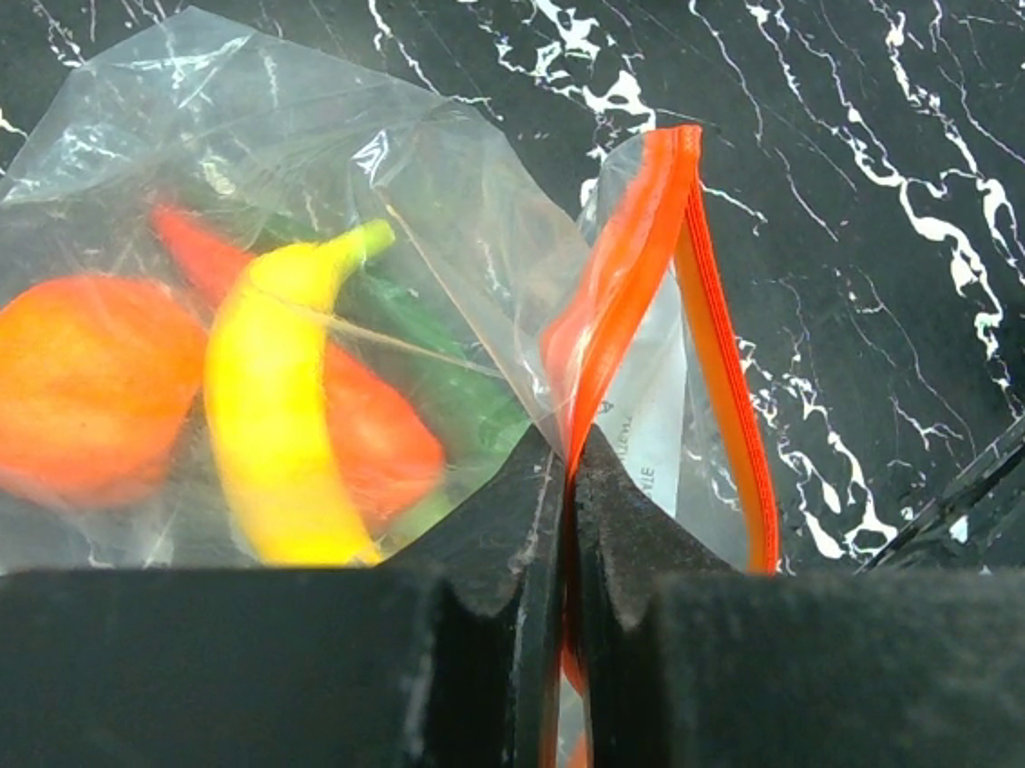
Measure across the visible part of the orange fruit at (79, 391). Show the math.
Actual span ≈ 8.0 cm
Edges: (52, 503), (108, 276)
Span in the image = √((108 - 52)² + (503 - 276)²) = 234 px
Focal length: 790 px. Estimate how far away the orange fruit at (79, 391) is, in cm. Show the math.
Distance from the camera = focal length · actual span / span in the image = 790 · 8.0 / 234 = 27.0 cm
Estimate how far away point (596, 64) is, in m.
0.35
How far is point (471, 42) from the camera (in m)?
0.34
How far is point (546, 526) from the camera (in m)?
0.09
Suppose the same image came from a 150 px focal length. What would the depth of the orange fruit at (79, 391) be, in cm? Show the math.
Distance from the camera = focal length · actual span / span in the image = 150 · 8.0 / 234 = 5.1 cm
